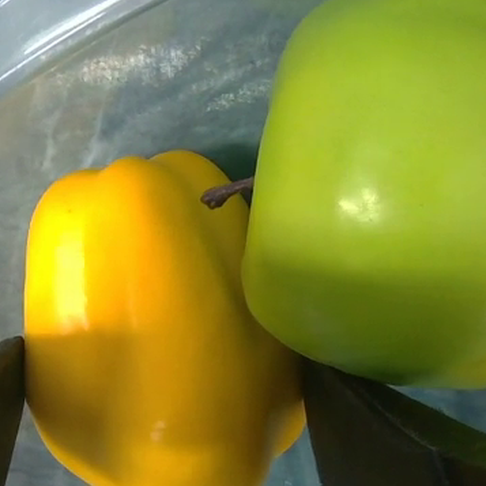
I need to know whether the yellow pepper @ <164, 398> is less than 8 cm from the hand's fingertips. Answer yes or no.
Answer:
Yes
